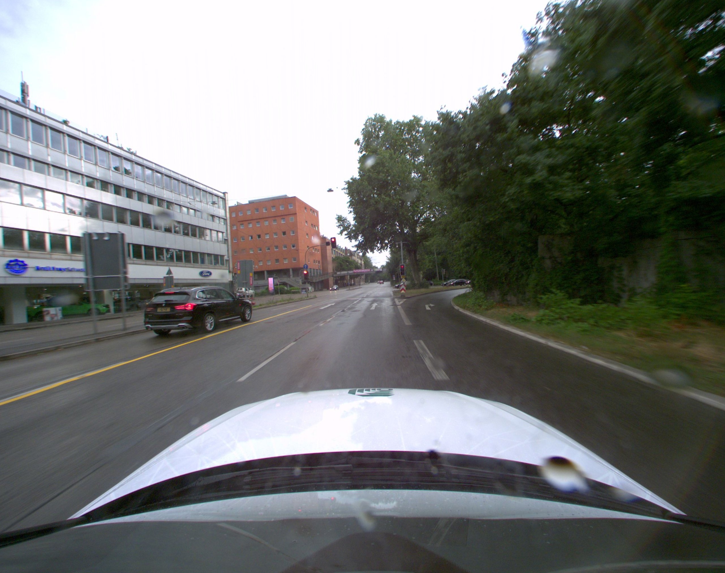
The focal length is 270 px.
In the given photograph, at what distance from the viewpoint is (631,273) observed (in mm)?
9338

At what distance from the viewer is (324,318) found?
12.4 metres

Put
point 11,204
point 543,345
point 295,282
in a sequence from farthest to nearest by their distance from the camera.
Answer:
point 295,282
point 11,204
point 543,345

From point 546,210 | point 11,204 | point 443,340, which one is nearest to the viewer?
point 443,340

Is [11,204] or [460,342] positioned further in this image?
[11,204]

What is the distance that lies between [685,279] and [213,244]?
44614 mm

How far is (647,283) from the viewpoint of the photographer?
8.83m

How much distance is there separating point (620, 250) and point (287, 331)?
11.3 metres

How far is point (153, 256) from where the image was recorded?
3102cm

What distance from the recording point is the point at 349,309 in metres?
16.4

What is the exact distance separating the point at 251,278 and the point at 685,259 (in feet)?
69.3

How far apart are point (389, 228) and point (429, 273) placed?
45870mm

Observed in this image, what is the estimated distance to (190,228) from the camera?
37.9 m

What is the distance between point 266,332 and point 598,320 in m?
9.21

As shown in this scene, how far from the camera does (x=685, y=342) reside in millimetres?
4672

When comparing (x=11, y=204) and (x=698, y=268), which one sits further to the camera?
(x=11, y=204)

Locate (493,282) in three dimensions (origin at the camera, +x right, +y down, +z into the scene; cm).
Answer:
(770, -24, 1599)

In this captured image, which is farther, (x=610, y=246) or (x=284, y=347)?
(x=610, y=246)

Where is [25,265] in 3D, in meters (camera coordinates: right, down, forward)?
(-25.35, -1.60, 20.97)

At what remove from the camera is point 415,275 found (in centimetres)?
4457

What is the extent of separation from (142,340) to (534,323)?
38.9 feet

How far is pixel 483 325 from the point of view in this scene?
377 inches

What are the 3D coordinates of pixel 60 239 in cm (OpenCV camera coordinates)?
(-2670, -410, 2461)
